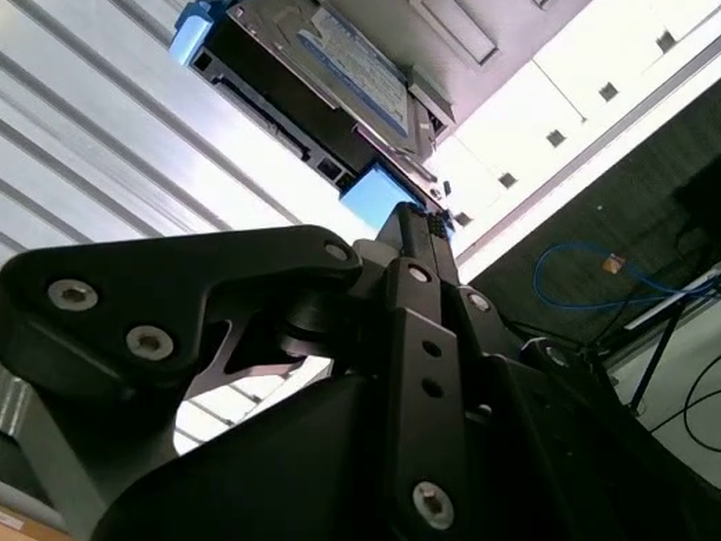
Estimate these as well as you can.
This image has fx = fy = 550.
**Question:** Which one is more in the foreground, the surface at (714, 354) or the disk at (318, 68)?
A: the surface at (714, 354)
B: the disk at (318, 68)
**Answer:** B

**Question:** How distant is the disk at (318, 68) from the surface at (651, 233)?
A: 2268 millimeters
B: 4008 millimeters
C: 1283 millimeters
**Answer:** C

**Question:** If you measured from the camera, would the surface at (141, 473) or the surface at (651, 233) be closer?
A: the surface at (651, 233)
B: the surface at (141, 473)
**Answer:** B

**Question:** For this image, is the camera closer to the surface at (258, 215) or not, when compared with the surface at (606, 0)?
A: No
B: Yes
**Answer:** A

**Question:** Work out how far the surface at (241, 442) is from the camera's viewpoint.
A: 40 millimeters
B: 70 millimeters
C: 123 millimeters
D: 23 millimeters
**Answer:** B

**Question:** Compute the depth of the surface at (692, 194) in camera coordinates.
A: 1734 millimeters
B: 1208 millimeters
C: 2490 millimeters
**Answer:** B

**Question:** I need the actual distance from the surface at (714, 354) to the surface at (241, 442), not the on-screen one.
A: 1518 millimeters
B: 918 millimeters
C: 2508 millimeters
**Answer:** A

